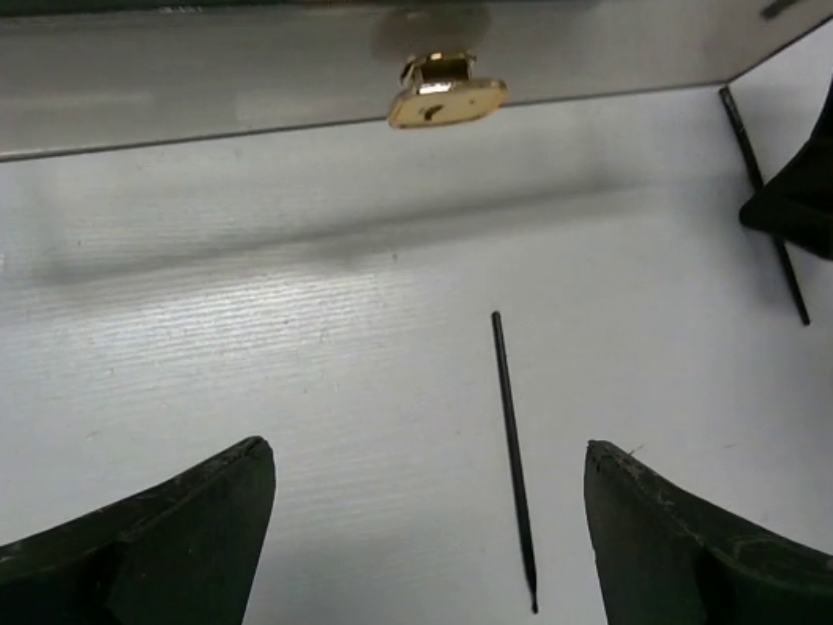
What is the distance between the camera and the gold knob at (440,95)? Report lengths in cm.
approx. 19.5 cm
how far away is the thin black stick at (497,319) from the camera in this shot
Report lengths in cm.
approx. 33.5 cm
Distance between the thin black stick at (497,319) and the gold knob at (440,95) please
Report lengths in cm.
approx. 15.4 cm
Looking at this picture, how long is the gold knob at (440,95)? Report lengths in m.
approx. 0.034 m
